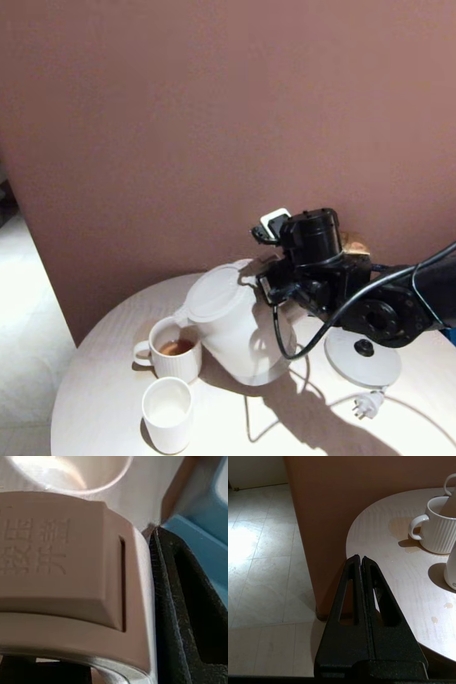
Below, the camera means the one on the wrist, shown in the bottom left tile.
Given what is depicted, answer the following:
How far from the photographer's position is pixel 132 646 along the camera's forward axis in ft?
0.259

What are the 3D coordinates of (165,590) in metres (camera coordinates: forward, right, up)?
(0.093, 0.011, -0.005)

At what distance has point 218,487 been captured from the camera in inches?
11.38

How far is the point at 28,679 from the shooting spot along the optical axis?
0.256 ft

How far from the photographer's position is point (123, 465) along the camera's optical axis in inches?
10.46

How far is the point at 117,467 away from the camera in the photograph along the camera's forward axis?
0.273 meters

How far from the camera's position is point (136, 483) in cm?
37.3

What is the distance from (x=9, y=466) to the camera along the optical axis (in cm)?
22.8

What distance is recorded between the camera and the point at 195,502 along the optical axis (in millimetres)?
311

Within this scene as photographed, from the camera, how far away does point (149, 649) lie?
0.083 metres
